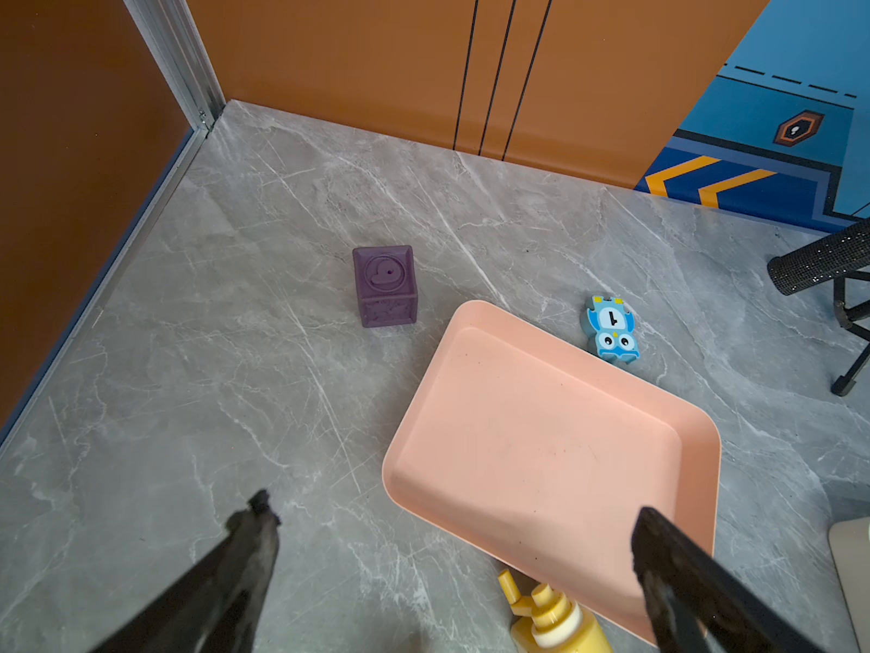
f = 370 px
the small blue cartoon toy distance from lens (centimetres)	39.2
sideways move to the dark purple cube (centimetres)	left 6.9
forward reach from the gripper tips to the dark purple cube (centimetres)	26.3
fingertip-to-pink tray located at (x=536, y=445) distance (centimetres)	26.7
the small blue cartoon toy left/right of gripper	right
